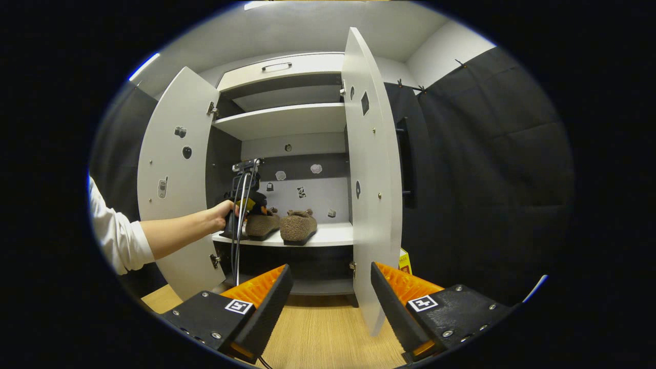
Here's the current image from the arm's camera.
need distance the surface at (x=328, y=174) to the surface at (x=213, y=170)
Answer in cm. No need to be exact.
50 cm
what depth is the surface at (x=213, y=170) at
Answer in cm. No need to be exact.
The depth is 50 cm.
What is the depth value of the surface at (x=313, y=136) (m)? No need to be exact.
Roughly 0.75 m.
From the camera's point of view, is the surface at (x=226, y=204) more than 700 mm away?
No.
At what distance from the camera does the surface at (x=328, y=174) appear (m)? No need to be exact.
I'd estimate 0.75 m.
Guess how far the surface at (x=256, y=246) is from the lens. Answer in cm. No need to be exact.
I'd say 73 cm.
